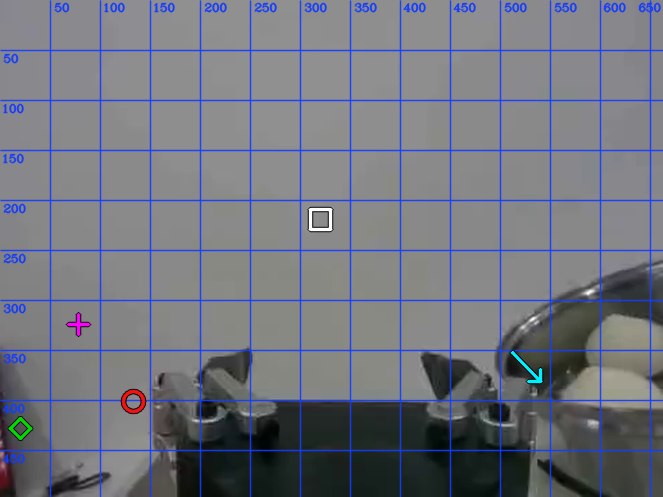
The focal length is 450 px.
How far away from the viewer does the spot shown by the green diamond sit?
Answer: Around 72.8cm
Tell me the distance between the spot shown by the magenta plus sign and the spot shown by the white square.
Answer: Around 42.7cm
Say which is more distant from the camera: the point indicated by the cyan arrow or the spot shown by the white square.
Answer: The spot shown by the white square
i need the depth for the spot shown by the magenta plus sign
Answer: Around 70.2cm
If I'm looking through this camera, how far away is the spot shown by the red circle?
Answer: Around 70.5cm
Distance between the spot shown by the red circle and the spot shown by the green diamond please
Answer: Around 21.2cm
